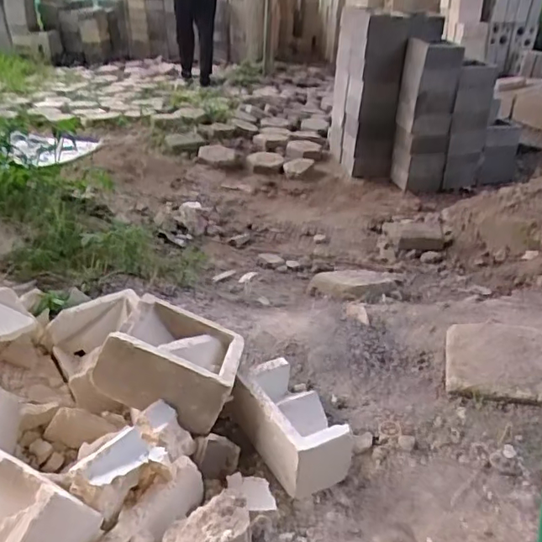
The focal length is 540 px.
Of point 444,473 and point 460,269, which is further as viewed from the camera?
point 460,269

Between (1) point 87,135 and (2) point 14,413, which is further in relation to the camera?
(1) point 87,135

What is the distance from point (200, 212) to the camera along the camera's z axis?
7.259ft

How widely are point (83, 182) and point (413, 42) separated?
1443mm

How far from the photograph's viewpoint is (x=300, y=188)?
261.4 centimetres

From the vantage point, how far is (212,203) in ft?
7.804

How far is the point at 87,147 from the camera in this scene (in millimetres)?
2631

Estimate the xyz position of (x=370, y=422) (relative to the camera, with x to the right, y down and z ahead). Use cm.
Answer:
(16.9, 25.7, 91.6)

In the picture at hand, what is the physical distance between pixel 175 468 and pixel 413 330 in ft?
2.144

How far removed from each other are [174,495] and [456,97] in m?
2.244

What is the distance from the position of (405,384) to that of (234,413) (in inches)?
12.56

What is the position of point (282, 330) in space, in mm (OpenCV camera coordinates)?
(25, 126, 1137)

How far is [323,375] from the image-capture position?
3.374 feet

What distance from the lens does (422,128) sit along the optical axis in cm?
244.8

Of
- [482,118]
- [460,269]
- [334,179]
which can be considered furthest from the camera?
[334,179]

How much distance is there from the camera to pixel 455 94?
2415 millimetres

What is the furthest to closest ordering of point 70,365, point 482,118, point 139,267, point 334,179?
point 334,179
point 482,118
point 139,267
point 70,365

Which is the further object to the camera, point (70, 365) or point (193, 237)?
point (193, 237)

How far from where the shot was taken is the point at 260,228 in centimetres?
212.6

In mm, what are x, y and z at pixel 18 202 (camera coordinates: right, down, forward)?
(-684, -187, 1473)

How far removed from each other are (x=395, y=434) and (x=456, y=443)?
0.098 m

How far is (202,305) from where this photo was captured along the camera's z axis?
124.6 cm

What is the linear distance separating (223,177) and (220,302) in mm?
1315
